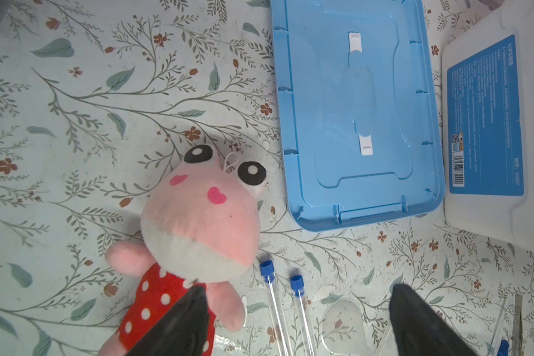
To approach the blue lid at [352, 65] from the side facing the pink plush, do I come in from the right or left, in the camera view?
left
To bring the camera into contact with one of the pink plush or the blue lid, which needs less travel?
the pink plush
If the camera were centred on the pink plush and should pan to centre the blue lid, which pan direction would be an error, right or left?
left
With y measured upward from the image's bottom edge, which of the blue lid or the pink plush comes first when sorting by y ascending?
the pink plush
